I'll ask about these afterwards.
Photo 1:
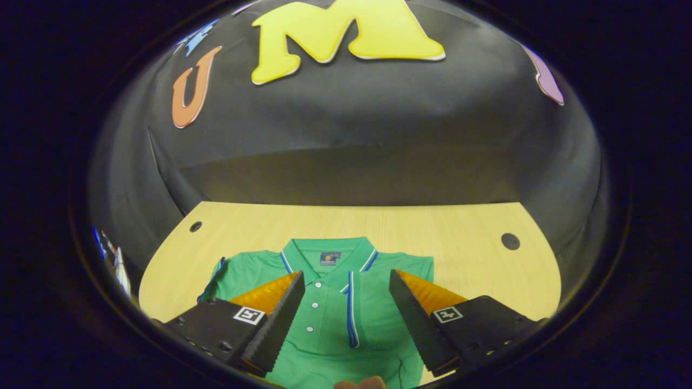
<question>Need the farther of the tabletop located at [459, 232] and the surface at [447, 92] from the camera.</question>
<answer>the tabletop located at [459, 232]</answer>
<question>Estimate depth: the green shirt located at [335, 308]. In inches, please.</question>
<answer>around 8.2 inches</answer>
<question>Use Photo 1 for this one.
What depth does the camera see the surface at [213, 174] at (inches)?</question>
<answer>around 15.5 inches</answer>
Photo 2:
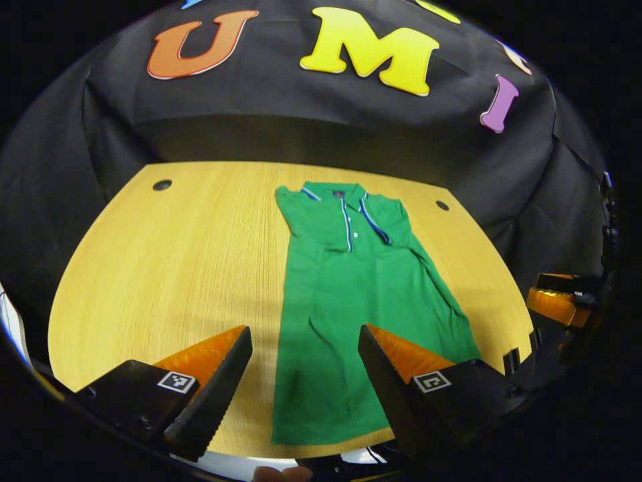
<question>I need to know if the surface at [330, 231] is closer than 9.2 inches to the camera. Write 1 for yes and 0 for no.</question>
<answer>0</answer>
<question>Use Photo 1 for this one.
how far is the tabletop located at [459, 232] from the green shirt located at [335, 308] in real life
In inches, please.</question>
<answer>around 11.7 inches</answer>
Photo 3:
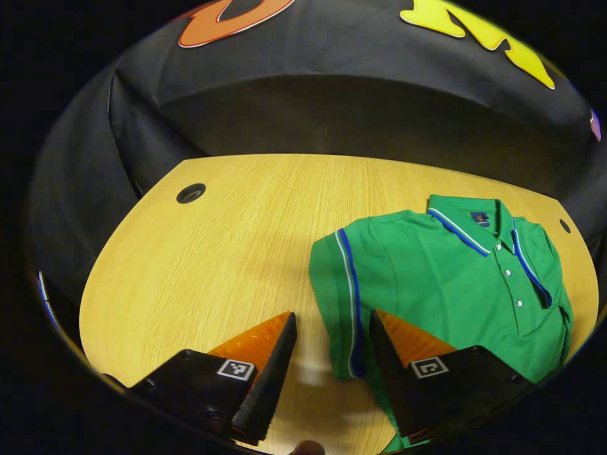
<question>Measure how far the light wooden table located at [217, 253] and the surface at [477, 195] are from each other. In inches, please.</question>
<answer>around 15.8 inches</answer>
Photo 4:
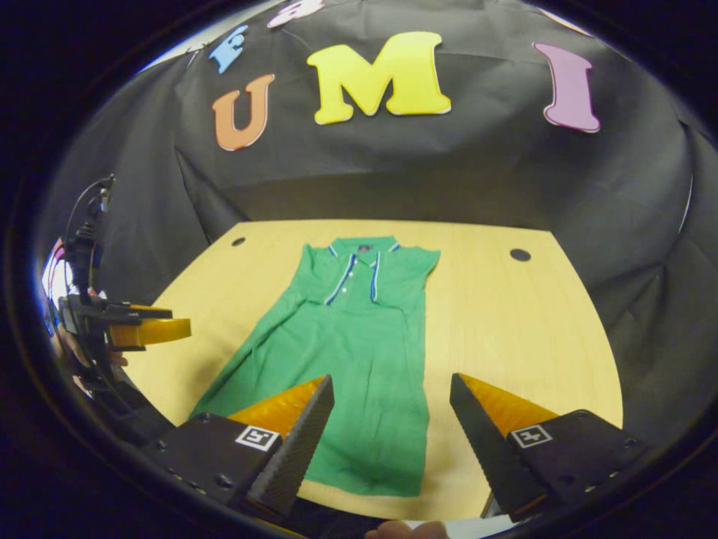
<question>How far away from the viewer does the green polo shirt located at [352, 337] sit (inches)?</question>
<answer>around 14.8 inches</answer>
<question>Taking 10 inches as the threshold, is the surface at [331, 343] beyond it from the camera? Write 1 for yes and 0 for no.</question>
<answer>1</answer>
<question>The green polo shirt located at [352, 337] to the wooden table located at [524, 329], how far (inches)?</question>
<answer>around 11.5 inches</answer>
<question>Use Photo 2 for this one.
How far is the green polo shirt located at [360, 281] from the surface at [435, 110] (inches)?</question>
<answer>around 22.4 inches</answer>
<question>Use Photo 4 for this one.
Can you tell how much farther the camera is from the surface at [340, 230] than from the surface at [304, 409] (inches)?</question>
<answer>around 23.7 inches</answer>
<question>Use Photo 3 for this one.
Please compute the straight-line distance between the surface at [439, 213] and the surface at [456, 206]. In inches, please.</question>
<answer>around 1.7 inches</answer>
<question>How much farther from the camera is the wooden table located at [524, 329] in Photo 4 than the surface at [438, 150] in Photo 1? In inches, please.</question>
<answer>2.2 inches</answer>
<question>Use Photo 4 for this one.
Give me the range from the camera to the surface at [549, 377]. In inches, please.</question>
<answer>around 9.3 inches</answer>
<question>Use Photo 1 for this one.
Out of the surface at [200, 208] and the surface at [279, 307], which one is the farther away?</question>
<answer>the surface at [200, 208]</answer>
